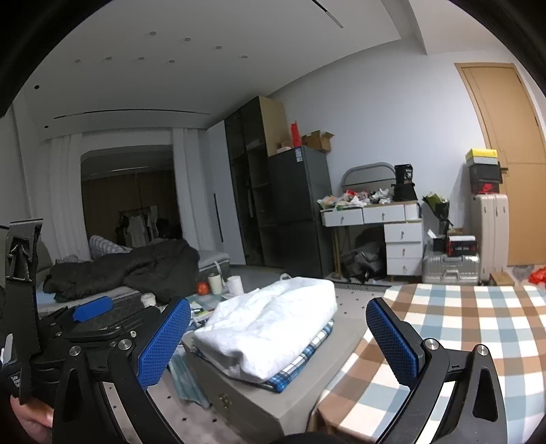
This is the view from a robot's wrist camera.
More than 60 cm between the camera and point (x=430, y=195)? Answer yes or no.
yes

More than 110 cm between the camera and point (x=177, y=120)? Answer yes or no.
yes

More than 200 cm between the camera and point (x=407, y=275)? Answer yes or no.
no

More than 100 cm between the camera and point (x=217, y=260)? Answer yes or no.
yes

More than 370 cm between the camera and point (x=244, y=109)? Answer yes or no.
no

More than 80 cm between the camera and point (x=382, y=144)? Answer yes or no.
yes

